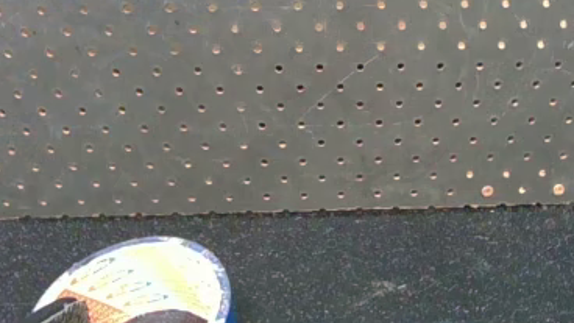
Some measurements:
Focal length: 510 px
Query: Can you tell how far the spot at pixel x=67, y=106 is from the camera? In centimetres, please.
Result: 34.5 centimetres
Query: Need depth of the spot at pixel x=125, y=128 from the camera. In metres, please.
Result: 0.349 metres
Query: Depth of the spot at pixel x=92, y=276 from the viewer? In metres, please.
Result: 0.262 metres
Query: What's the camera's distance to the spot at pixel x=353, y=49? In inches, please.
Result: 12.4 inches
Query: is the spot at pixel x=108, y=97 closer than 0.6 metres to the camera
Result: yes
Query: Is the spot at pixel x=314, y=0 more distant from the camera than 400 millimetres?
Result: no
